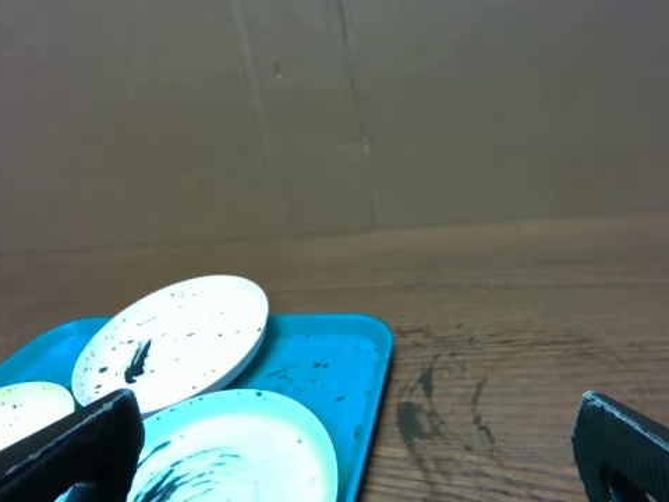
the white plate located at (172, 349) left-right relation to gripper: Left.
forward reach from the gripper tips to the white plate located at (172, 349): 11.2 inches.
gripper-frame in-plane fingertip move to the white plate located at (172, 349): Left by 7.1 inches, down by 7.8 inches.
